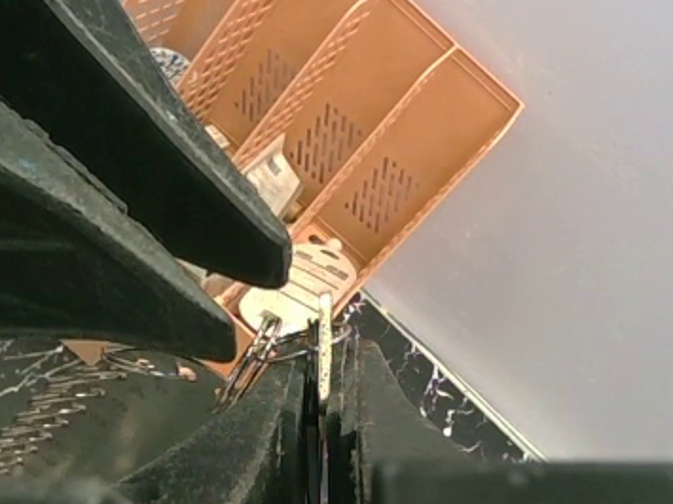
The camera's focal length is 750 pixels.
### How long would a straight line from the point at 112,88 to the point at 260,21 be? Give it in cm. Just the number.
61.6

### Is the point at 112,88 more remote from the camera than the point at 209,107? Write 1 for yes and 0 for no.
0

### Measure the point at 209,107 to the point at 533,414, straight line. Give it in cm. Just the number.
48.7

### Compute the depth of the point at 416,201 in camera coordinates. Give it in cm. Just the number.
76.8

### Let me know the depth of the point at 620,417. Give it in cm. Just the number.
77.3

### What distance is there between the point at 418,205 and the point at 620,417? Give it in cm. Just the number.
31.1

